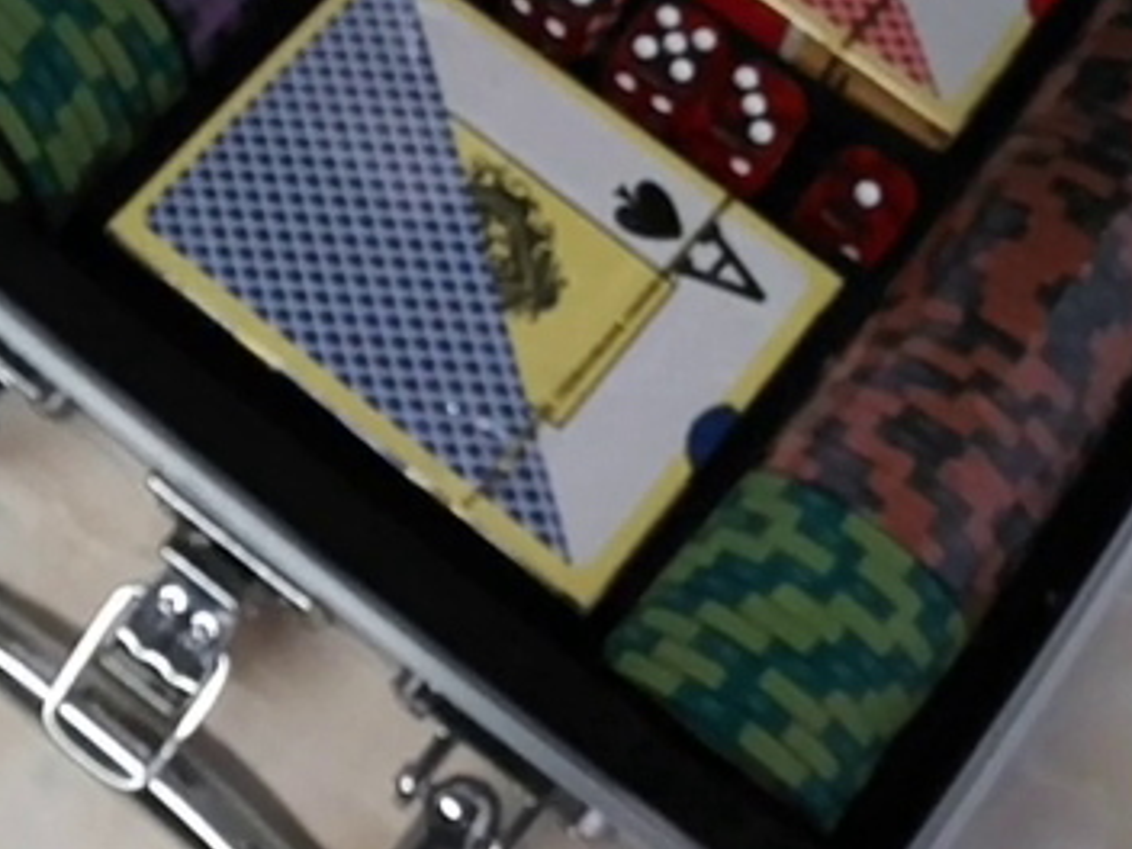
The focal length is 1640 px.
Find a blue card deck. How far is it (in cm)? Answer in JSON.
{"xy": [532, 307], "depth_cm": 23.8}
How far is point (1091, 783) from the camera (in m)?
0.247
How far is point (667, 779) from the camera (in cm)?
21.0
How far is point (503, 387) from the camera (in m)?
0.234
